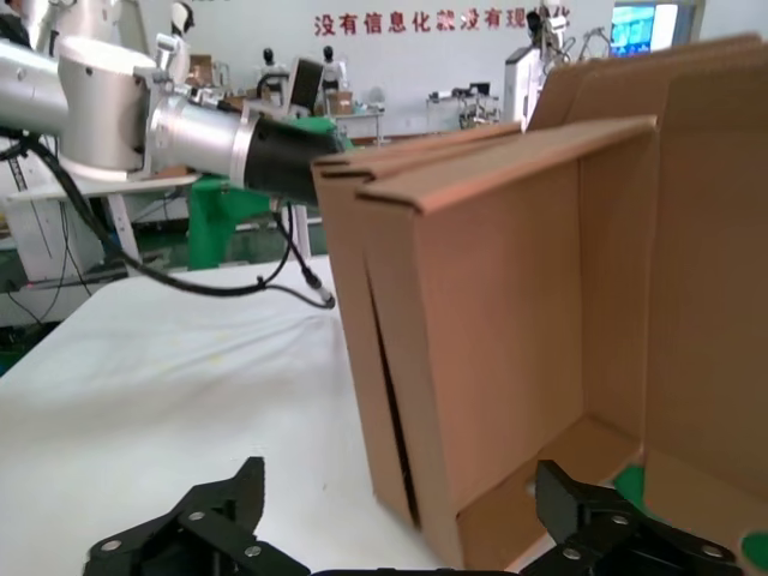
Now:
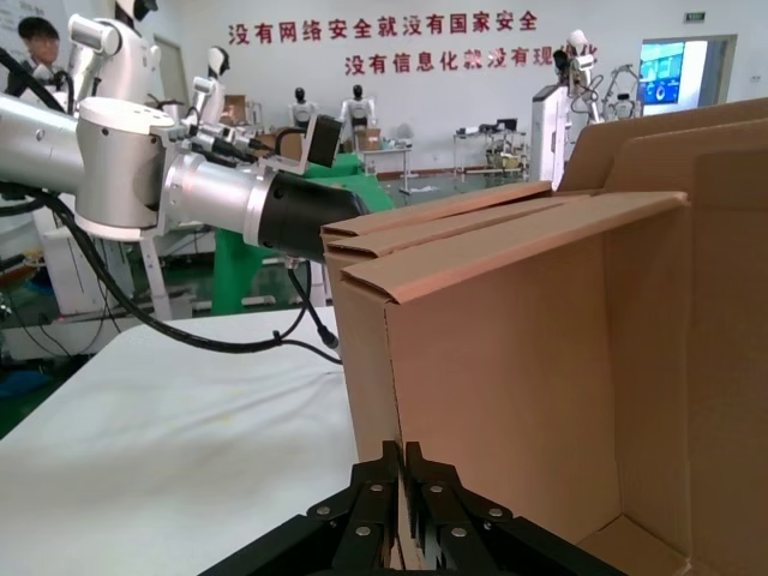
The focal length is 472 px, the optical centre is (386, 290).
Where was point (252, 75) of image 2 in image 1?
[217, 33]
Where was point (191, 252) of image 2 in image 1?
[161, 219]
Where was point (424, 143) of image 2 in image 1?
[396, 107]
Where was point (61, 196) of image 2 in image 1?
[42, 140]
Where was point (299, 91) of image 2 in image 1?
[267, 52]
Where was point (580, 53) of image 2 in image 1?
[553, 15]
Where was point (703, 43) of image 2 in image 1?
[674, 7]
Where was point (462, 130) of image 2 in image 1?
[435, 94]
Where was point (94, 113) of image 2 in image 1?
[75, 52]
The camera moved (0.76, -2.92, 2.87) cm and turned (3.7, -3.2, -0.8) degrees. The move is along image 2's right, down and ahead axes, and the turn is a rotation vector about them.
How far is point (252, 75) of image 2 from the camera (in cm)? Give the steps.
Match in image 1: (217, 33)
Lens distortion: small
With the camera's turn undone = (217, 33) rotated by (-3.7, 3.2, 0.8) degrees = (254, 73)
Parallax in x = 254 − 252 = 2 px, too small to triangulate
Estimated depth ≈ 556.1 cm
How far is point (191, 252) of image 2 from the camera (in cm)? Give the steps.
Match in image 1: (161, 219)
Lens distortion: small
With the camera's turn undone = (161, 219) rotated by (-3.7, 3.2, 0.8) degrees = (195, 248)
Parallax in x = 195 − 191 = 4 px, too small to triangulate
Estimated depth ≈ 306.4 cm
